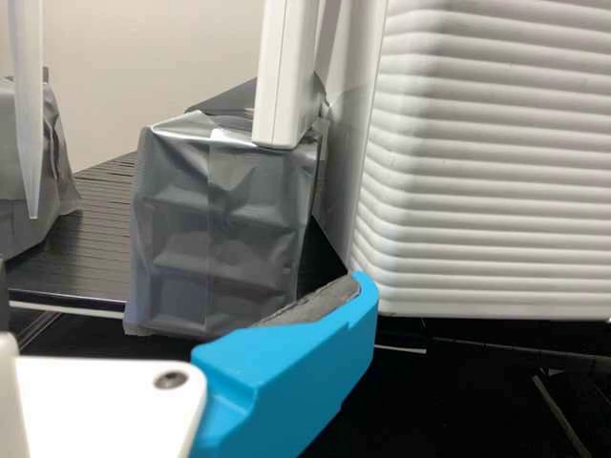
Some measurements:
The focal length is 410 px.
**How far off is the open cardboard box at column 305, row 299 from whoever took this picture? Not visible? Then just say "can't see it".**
can't see it

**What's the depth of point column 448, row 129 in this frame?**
7 inches.

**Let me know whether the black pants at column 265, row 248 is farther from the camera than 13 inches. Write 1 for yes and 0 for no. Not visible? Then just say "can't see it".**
can't see it

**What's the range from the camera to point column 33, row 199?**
8 inches.

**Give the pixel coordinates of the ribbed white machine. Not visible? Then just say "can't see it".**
column 488, row 153

